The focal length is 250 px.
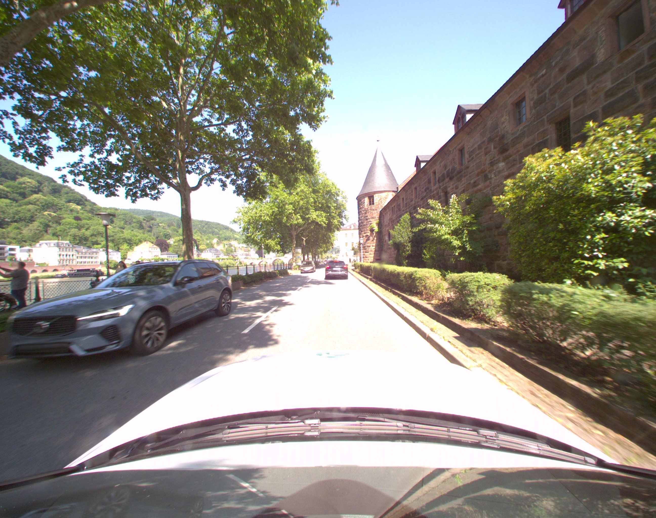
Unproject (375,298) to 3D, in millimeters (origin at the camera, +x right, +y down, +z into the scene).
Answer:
(1640, 1528, 9295)

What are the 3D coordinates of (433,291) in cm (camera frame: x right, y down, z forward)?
(270, 89, 653)

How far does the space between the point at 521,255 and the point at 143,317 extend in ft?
32.8

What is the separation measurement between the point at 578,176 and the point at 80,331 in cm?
1033

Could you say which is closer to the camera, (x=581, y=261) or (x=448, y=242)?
(x=581, y=261)

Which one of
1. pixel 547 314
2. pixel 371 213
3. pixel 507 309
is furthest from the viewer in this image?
pixel 371 213

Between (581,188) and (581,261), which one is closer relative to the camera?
(581,188)

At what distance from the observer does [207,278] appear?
6416 mm

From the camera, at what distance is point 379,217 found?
38318mm

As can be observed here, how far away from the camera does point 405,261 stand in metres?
21.4

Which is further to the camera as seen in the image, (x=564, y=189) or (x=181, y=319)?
(x=564, y=189)

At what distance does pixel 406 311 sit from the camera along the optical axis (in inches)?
248

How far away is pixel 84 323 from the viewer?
13.2ft

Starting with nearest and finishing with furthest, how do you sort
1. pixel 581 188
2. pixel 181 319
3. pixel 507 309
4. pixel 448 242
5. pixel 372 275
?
1. pixel 507 309
2. pixel 181 319
3. pixel 581 188
4. pixel 448 242
5. pixel 372 275

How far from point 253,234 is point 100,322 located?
40919 millimetres

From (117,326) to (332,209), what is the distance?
120 feet

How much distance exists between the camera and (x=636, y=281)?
5.27 m

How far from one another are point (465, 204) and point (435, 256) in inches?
137

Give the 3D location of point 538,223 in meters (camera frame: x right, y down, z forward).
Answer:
(6.00, -0.98, 7.16)

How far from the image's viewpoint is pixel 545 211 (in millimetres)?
6878

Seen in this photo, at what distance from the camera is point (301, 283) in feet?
54.6

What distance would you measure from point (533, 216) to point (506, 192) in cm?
201

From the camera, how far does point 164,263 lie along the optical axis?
614 centimetres
